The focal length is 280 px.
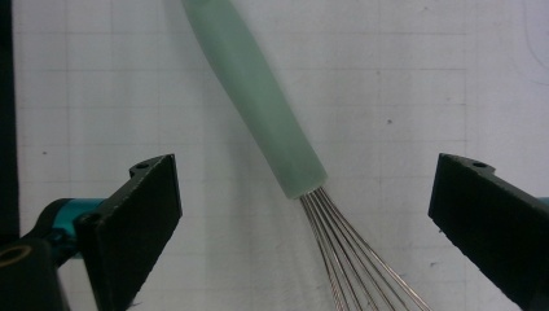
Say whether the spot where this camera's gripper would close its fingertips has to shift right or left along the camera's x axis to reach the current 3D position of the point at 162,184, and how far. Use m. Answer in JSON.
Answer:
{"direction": "left", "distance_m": 0.043}

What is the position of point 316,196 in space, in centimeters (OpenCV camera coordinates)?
(2.2, 2.2, 14.8)

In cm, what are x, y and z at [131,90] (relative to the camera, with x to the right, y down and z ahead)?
(-7.3, -3.3, 14.4)

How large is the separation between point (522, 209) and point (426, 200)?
0.307 ft

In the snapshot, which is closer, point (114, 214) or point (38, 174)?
point (114, 214)

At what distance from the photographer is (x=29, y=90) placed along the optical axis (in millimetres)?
142

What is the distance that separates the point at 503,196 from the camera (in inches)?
2.61

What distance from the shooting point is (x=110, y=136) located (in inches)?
5.66

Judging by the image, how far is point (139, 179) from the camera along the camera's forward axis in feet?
0.246

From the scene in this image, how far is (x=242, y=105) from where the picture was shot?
0.127 metres

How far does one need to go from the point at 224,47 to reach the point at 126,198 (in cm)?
8.4

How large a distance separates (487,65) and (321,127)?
96 mm

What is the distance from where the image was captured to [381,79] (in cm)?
14.8

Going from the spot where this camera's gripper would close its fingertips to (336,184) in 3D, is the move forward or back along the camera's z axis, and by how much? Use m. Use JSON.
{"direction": "forward", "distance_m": 0.036}

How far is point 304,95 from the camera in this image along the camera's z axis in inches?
5.79

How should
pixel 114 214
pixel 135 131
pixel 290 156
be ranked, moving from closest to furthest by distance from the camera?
1. pixel 114 214
2. pixel 290 156
3. pixel 135 131

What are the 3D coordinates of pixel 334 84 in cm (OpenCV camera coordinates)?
(3.2, -3.7, 14.8)

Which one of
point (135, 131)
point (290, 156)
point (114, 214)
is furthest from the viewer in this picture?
point (135, 131)

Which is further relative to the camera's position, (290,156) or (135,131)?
(135,131)

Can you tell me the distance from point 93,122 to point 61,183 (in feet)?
0.116

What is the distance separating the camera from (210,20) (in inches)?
4.98

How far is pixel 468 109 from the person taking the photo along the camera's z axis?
0.150 metres

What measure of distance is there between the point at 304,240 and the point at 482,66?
0.133m

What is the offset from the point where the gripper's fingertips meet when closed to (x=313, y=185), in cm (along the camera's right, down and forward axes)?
(0.9, 0.7, 1.0)

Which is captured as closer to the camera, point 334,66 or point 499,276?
point 499,276

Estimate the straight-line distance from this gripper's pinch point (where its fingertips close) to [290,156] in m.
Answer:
0.013
